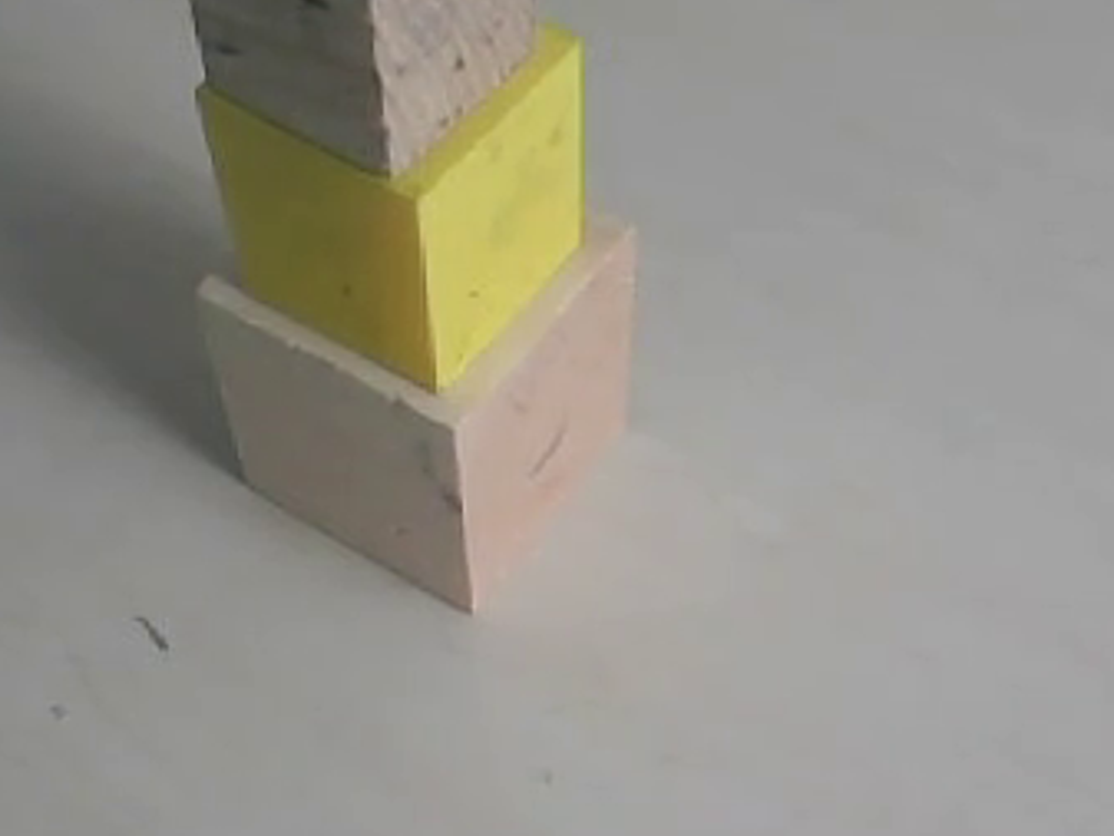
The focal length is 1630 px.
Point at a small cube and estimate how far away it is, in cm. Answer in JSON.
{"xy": [361, 38], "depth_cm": 30.5}
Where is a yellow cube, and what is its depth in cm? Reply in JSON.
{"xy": [414, 262], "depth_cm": 34.6}
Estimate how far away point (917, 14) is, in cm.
57.0
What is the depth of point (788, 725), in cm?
42.6
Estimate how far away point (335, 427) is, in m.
0.407
